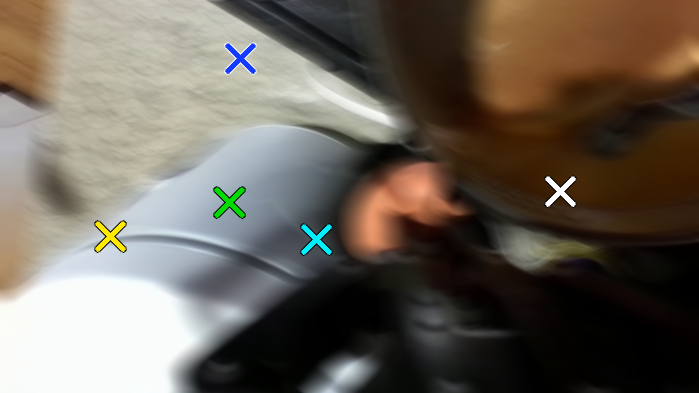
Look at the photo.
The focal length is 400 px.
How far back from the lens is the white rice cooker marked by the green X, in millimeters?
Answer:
~230 mm
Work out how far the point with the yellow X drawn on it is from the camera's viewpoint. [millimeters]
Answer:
~194 mm
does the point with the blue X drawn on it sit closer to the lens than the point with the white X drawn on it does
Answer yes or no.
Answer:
No
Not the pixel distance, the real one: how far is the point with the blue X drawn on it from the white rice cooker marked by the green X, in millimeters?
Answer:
~177 mm
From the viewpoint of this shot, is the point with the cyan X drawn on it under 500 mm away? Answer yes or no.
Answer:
Yes
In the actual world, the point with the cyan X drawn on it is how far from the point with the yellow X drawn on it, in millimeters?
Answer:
~102 mm
